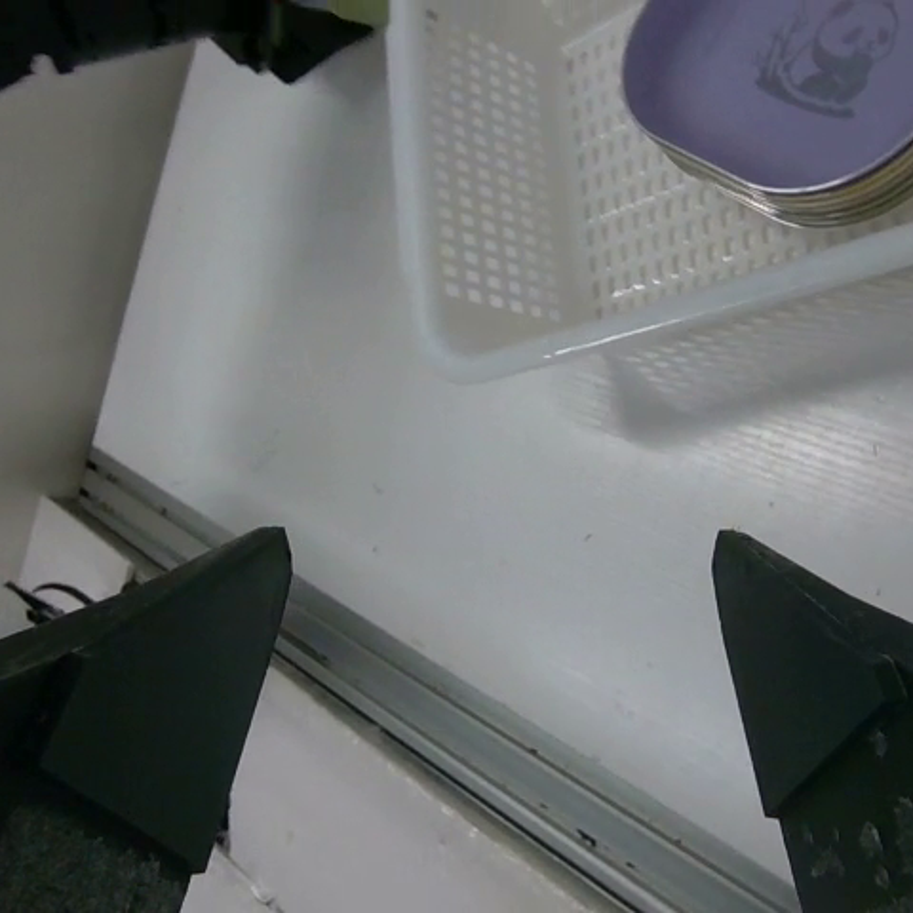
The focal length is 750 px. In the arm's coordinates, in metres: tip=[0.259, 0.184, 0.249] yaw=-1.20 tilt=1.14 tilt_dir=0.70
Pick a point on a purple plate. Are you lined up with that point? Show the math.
Purple plate: at (796, 96)
Going straight down, the gripper lands at: (813, 562)
Error right in the picture ≈ 0.020 m (measured parallel to the ground, though from here the point appears left of the landing spot)
Error up in the picture ≈ 0.190 m
Picture right, in the arm's axes = (cos(yaw), sin(yaw)) = (cos(-1.20), sin(-1.20)) = (0.362, -0.932)
Picture up, in the arm's axes = (-sin(yaw), cos(yaw)) = (0.932, 0.362)
Move = error right × picture right + error up × picture up = 0.020 × (0.362, -0.932) + 0.190 × (0.932, 0.362) = (0.184, 0.050) m
Target = tip + move = (0.259, 0.184) + (0.184, 0.050) = (0.443, 0.234) m
Distance to move = √(0.184² + 0.050²) = 0.191 m
Lined up (within 0.02 m)? 0.191 ≥ 0.02, so no
